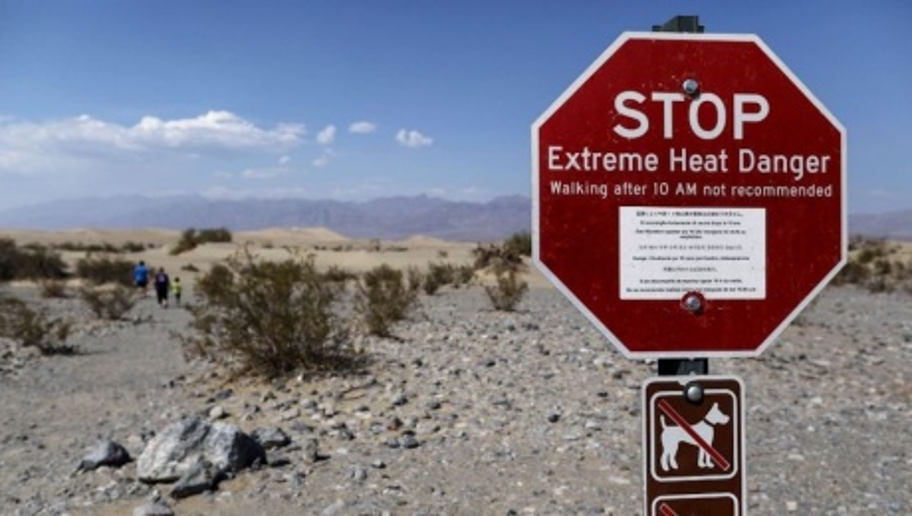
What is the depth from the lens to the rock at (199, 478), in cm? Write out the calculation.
Edges: (175, 498), (211, 462)
Real span across the line of sight ≈ 35.3 cm
Apparent span = √((211 − 175)² + (498 − 462)²) = 51 px
Focal length ≈ 860 px
Depth = focal length × real span / apparent span = 860 × 35.3 / 51 = 595.3 cm
